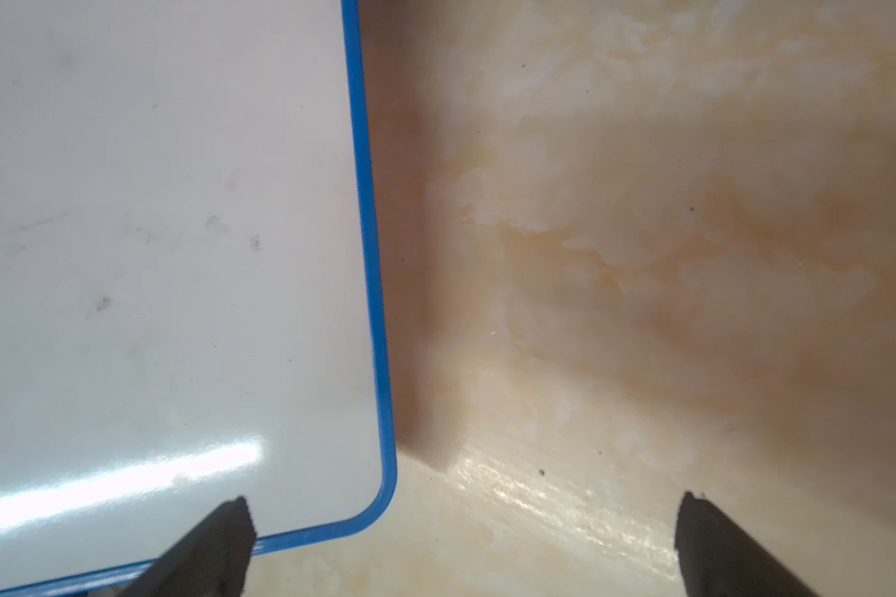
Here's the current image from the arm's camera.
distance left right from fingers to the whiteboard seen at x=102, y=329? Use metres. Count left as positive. 0.112
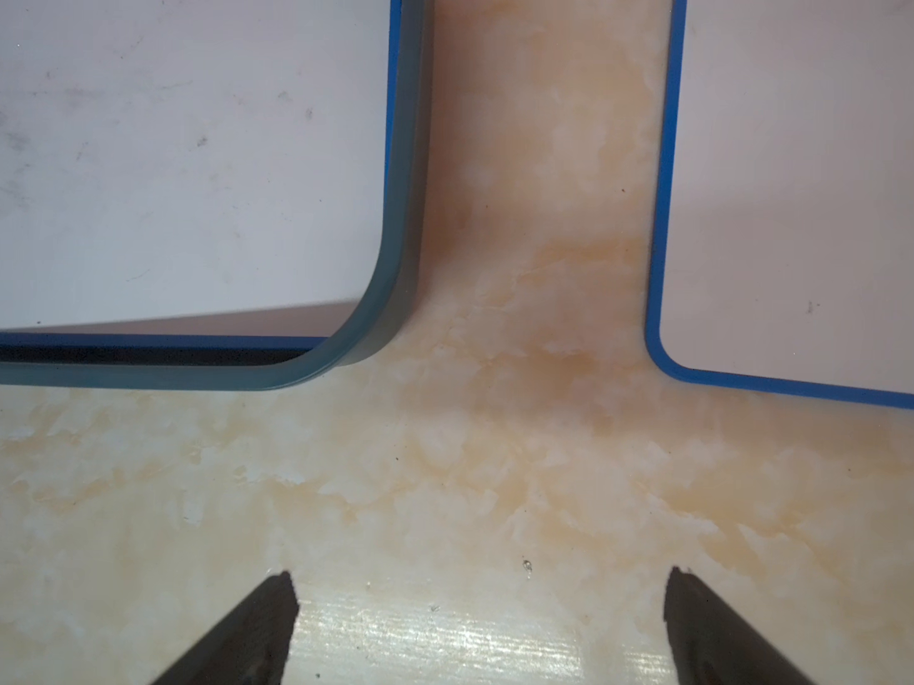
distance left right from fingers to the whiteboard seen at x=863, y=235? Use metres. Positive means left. -0.172
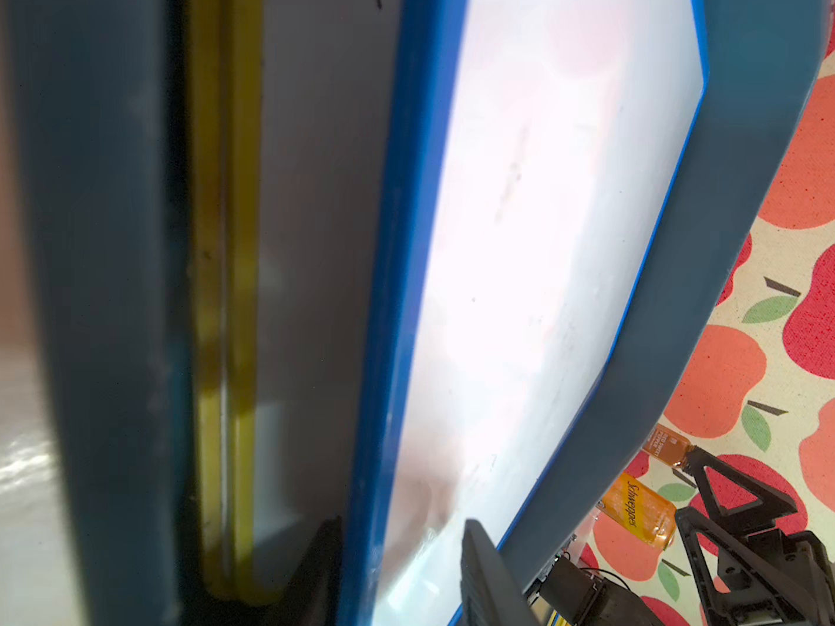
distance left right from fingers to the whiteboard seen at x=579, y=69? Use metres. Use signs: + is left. -0.034
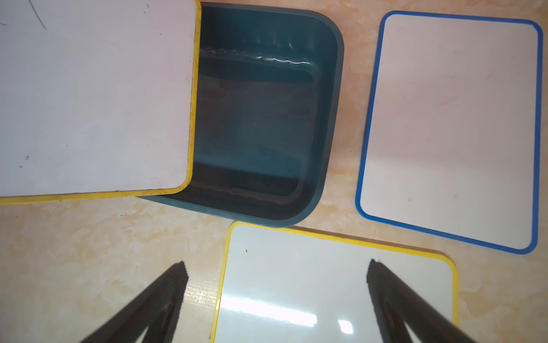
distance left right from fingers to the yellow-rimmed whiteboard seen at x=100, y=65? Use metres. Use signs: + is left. 0.147
